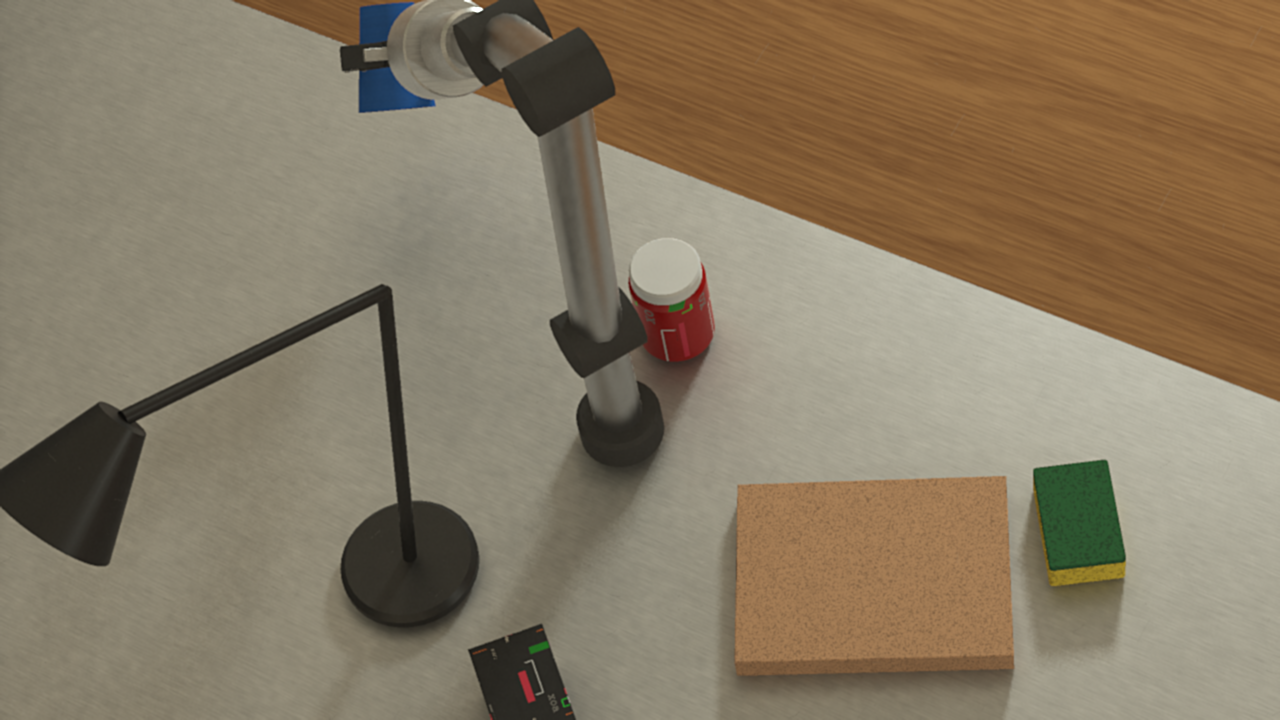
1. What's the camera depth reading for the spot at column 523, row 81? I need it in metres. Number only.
1.95
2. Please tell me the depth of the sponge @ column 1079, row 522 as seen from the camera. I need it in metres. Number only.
2.30
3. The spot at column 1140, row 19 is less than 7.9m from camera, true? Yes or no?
yes
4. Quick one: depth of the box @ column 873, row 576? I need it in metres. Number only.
2.31
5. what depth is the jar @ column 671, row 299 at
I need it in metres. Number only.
2.39
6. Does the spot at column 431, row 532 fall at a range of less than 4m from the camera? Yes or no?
yes
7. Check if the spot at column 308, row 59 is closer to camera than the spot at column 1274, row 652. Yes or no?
no
